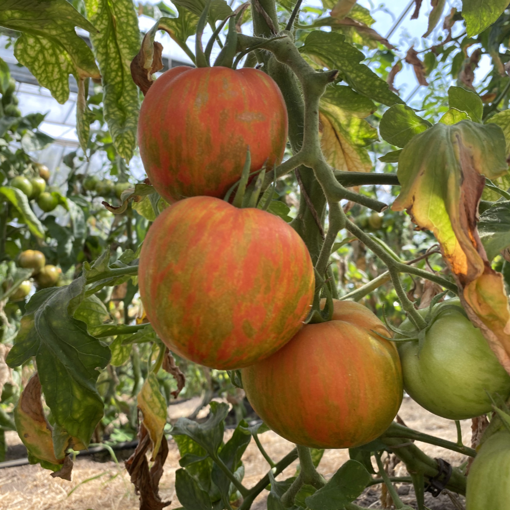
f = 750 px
Q: Would you say the striped tomato at <224, 282> is wider than 4 cm? True or false?
A: true
Q: Any idea how wide the green stem at <427, 439> is, in cm? Use a full sentence.
A: The estimated width of the green stem at <427, 439> is 0.5 cm.
Q: What's the grasp width for the green leaf at <63, 358>, in cm? Use a full sentence.
A: To grasp the green leaf at <63, 358>, the gripper must open about 5.4 cm.
Q: Give the 3D distance separating the striped tomato at <224, 282> and the green stem at <427, 439>. Measure in cm. Use a full sentence.
A: distance from the striped tomato at <224, 282> to the green stem at <427, 439> is roughly 22.2 cm
Q: Quick check: how far is the tomato cluster at <250, 268> from the green leaf at <63, 358>, in cm? Use a full sentence.
A: The actual distance between the tomato cluster at <250, 268> and the green leaf at <63, 358> is close to 15.1 cm.
Q: From the image, estimate how long the tomato cluster at <250, 268> really is. Measure in cm. Use a full sentence.
A: The longest side of the tomato cluster at <250, 268> is approximately 18.4 cm.
Q: Which lies at a shorter distance from the camera: the tomato cluster at <250, 268> or the yellowing leaf at <153, 410>? Use a full sentence.
A: Between the yellowing leaf at <153, 410> and the tomato cluster at <250, 268>, the nearer to the camera turns out to be the tomato cluster.
